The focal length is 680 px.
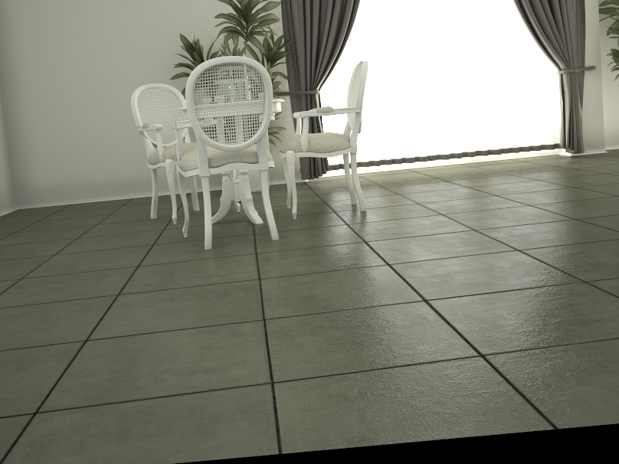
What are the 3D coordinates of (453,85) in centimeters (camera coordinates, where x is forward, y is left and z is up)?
(715, -155, 157)

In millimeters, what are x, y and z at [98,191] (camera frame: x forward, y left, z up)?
(7042, 2190, 428)

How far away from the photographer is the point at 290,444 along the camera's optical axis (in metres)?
1.51

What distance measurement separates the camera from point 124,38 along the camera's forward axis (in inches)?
268

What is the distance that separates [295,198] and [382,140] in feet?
9.35

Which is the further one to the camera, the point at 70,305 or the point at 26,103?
the point at 26,103

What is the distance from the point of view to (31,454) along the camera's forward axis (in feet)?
5.18

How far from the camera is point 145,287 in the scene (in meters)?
3.08

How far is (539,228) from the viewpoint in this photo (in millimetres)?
3597

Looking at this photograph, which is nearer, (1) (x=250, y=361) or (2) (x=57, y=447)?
(2) (x=57, y=447)

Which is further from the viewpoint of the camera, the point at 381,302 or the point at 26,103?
the point at 26,103

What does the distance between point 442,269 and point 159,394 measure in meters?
1.47

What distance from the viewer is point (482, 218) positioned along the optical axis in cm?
405

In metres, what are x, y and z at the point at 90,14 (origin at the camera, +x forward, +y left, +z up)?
(6.74, 2.22, 2.21)

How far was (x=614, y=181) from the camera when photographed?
16.9ft

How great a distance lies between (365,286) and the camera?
2748 millimetres

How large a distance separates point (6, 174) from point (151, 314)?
4886 millimetres

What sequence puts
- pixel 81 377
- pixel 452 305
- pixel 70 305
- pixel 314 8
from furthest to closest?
1. pixel 314 8
2. pixel 70 305
3. pixel 452 305
4. pixel 81 377

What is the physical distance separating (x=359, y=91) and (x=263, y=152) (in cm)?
108

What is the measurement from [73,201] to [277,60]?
257 centimetres

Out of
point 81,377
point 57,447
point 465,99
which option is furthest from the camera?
point 465,99

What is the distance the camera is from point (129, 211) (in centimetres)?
594

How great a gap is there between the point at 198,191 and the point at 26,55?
86.2 inches
